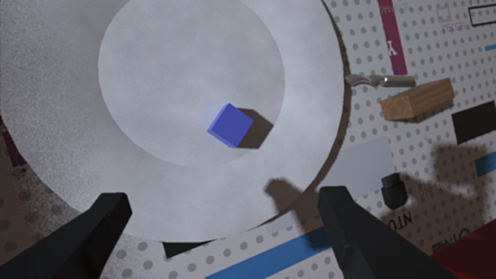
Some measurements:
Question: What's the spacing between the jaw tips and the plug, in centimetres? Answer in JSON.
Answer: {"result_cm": 21.1}

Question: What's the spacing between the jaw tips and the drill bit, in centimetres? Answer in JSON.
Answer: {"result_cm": 21.7}

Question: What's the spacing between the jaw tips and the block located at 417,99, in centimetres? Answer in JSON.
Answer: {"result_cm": 21.6}

